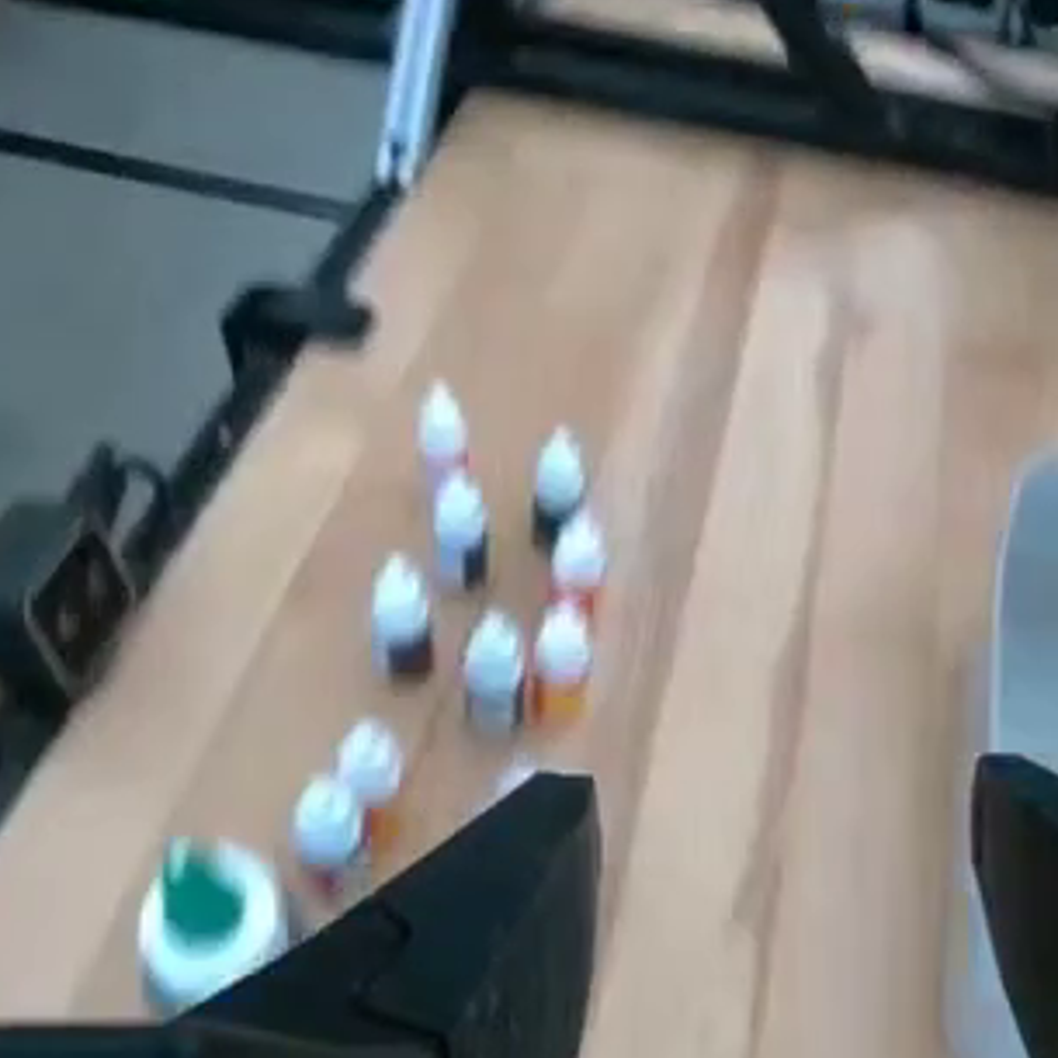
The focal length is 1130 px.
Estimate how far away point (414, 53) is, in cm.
56.5
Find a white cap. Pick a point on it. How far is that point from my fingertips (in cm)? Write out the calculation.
Where the fingertips would meet: pixel (791, 796), depth ≈ 10.9 cm
White cap: pixel (324, 820), depth ≈ 30.4 cm
Forward = object depth - fingertip depth = 30.4 - 10.9 = 19.5 cm
Right of the fingertips ≈ -10.8 cm
Down from the fingertips ≈ 4.0 cm
Total distance = sqrt(forward^2 + right^2 + down^2) = sqrt(19.5^2 + (-10.8)^2 + 4.0^2) = 22.6 cm
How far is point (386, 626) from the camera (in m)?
0.360
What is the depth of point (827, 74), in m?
0.606
